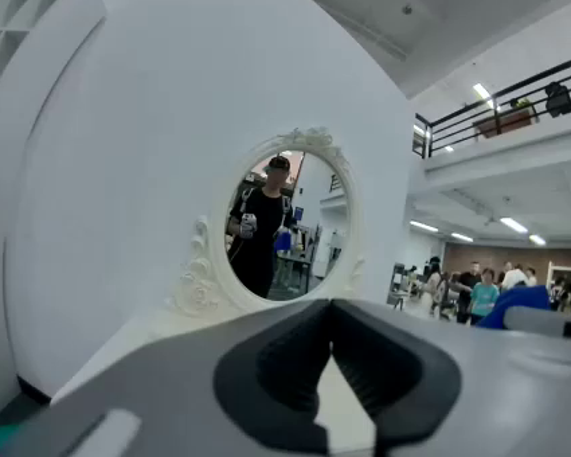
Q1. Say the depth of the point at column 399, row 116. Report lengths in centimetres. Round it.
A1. 82

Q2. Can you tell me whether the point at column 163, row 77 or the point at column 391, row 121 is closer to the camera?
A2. point at column 163, row 77

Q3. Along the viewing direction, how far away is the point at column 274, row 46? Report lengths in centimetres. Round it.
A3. 67

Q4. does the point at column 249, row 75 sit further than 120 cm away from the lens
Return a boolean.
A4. false

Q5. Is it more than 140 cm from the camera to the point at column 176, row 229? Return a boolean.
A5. false

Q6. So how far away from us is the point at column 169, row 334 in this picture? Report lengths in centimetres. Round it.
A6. 62

